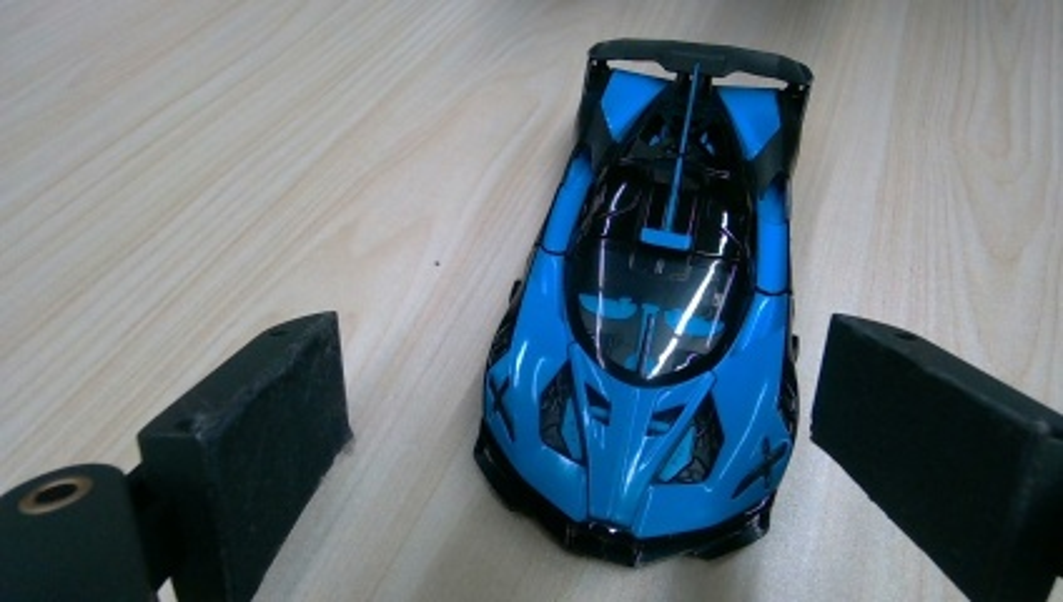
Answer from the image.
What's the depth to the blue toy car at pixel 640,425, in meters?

0.12 m.

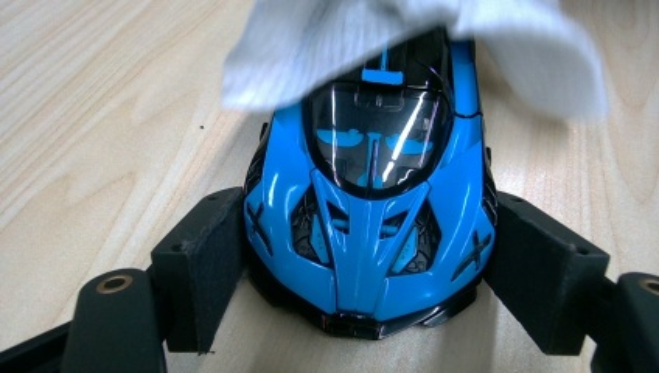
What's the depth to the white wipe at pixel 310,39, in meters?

0.09 m.

